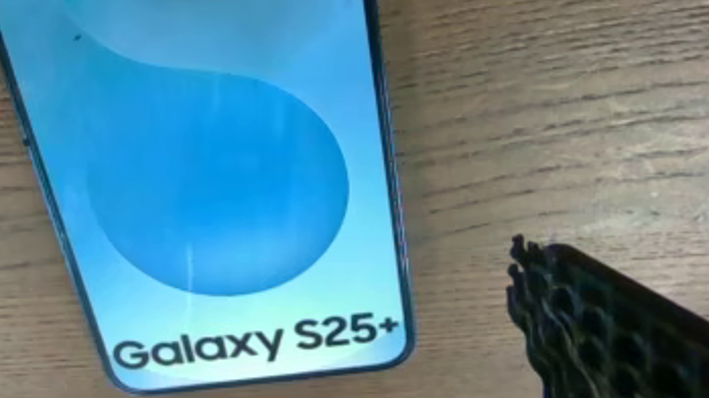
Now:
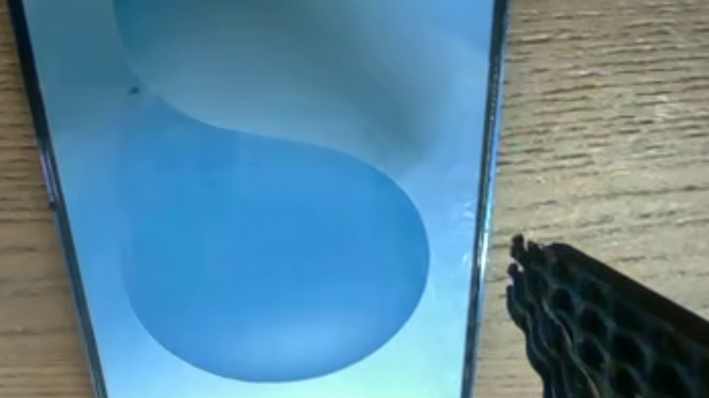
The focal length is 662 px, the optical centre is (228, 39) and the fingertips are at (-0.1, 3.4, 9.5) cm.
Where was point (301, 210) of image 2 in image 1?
[229, 132]
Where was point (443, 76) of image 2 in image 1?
[321, 0]
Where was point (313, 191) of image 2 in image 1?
[236, 115]
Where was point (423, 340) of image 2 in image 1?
[357, 241]
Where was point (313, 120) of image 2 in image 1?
[225, 52]
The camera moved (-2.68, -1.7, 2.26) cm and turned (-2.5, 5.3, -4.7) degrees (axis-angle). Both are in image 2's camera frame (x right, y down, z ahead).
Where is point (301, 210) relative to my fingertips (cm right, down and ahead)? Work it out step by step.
Match in image 1: (229, 132)
Lens distortion: small
With the camera's turn undone = (229, 132) rotated by (2.5, -5.3, 4.7) degrees = (161, 100)
Disparity in x = 161 − 301 = -140 px
Pixels from centre = 161 − 228 = -67 px
Depth = (focal length × move right − pixels from centre × move ahead) / disparity = (662 × (-2.68) − (-67) × 2.26) / (-140) = (-1774.16 − (-151.42)) / (-140) = -1622.74 / (-140) = 11.6 cm
Right of the camera = (x − centre x) × depth / focal length = (301 − 228) × 11.6 / 662 = 1.3 cm
Down from the camera = (y − centre y) × depth / focal length = (210 − 39) × 11.6 / 662 = 3.0 cm
From the fingertips = (right, down, depth) − fingertips = (1.3, 3.0, 11.6) − (-0.1, 3.4, 9.5) = (1.4, -0.4, 2.1) cm
Would closing now pinch that exact spot? no
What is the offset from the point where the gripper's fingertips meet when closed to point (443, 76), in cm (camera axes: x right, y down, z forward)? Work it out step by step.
Match in image 1: (321, 0)
Lens distortion: small
With the camera's turn undone = (321, 0) rotated by (2.5, -5.3, 4.7) degrees = (263, -23)
Disparity in x = 263 − 443 = -180 px
Pixels from centre = 263 − 228 = 35 px
Depth = (focal length × move right − pixels from centre × move ahead) / disparity = (662 × (-2.68) − 35 × 2.26) / (-180) = (-1774.16 − 79.1) / (-180) = -1853.26 / (-180) = 10.3 cm
Right of the camera = (x − centre x) × depth / focal length = (443 − 228) × 10.3 / 662 = 3.3 cm
Down from the camera = (y − centre y) × depth / focal length = (76 − 39) × 10.3 / 662 = 0.6 cm
From the fingertips = (right, down, depth) − fingertips = (3.3, 0.6, 10.3) − (-0.1, 3.4, 9.5) = (3.4, -2.8, 0.8) cm
Would closing now pinch that exact spot? no
